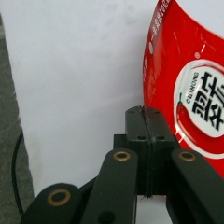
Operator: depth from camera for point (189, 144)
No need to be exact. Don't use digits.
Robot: One hundred twenty-nine millimetres
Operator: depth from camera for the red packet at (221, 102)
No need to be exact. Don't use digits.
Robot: One hundred fifty-three millimetres
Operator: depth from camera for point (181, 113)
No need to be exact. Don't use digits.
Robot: One hundred forty-five millimetres
